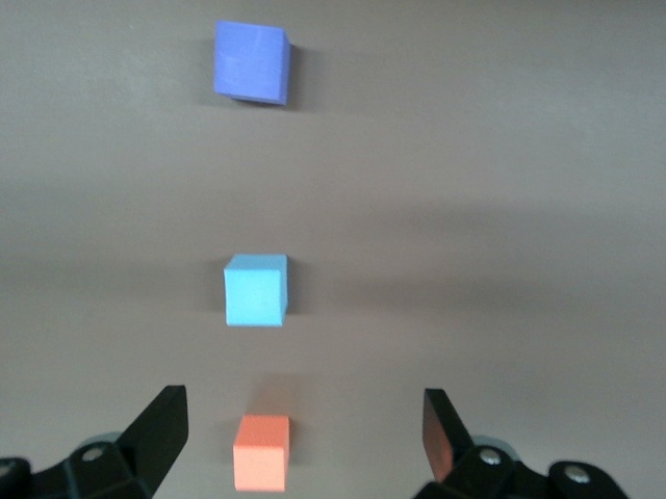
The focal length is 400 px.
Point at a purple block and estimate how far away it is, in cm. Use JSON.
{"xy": [251, 62], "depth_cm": 36.2}
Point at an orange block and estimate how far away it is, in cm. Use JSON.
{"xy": [261, 452], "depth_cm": 47.8}
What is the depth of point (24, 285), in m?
0.47
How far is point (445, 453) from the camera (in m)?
0.12
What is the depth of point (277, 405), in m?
0.53
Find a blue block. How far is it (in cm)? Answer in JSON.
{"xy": [255, 290], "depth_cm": 41.7}
